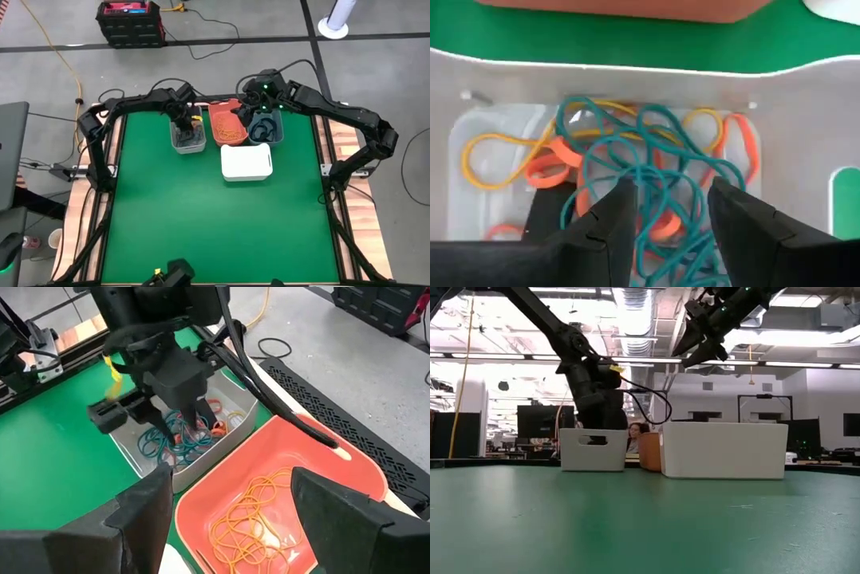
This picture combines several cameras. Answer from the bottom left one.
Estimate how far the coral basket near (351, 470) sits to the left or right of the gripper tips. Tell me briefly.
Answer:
Something like 0.159 meters to the right.
